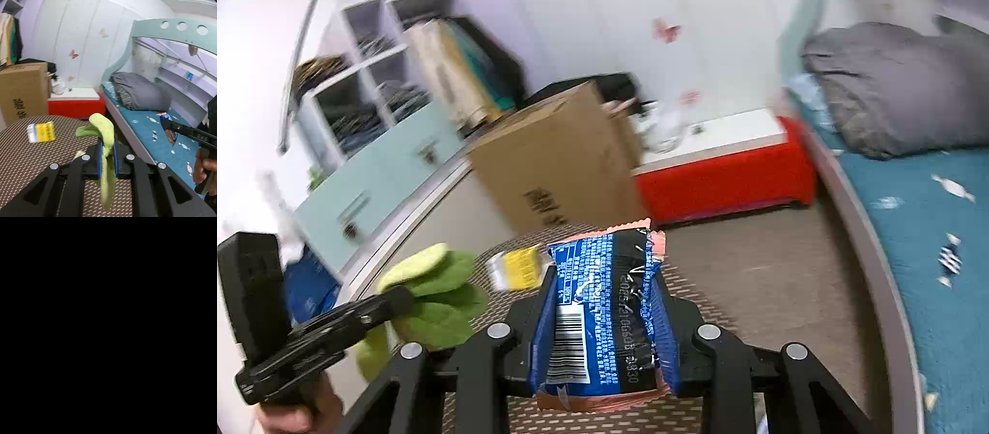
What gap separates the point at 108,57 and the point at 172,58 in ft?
4.14

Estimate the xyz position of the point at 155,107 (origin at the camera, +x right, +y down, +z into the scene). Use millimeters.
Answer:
(643, -13, 1292)

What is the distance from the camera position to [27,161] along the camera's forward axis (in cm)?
20.2

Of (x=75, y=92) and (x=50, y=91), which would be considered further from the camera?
(x=75, y=92)

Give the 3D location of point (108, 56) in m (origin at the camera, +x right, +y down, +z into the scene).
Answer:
(0.001, -0.767, 1.383)

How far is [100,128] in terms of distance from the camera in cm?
12.0

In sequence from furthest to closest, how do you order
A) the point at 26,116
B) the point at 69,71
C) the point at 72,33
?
the point at 69,71, the point at 72,33, the point at 26,116

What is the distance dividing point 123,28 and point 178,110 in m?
1.63

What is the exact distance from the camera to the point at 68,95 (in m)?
1.22

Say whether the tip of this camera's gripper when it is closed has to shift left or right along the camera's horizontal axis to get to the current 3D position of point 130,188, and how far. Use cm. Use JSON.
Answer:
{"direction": "right", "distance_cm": 6.6}

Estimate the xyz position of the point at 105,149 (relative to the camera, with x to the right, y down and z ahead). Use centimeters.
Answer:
(-0.3, 4.2, 9.9)

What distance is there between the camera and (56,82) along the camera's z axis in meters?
1.11

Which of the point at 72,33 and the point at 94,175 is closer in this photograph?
the point at 94,175

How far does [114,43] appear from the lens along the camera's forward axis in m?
1.29

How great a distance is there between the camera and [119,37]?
125.0cm

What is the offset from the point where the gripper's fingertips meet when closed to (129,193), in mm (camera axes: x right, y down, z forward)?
(63, 197, 77)

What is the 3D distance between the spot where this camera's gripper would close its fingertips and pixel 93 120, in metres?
0.03

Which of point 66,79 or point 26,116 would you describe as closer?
point 26,116

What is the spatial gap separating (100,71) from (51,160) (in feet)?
4.68

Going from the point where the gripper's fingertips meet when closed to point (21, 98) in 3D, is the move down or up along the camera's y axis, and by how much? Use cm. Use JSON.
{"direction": "up", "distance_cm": 12.1}

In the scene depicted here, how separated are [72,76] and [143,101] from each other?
40.20 inches

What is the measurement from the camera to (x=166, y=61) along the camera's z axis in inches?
66.01

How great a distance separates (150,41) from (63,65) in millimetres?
1438

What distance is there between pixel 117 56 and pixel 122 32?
1.321ft

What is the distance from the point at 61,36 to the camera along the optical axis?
968 millimetres

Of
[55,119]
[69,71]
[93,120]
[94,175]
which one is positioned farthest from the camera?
[69,71]

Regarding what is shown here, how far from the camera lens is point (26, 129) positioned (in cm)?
29.6
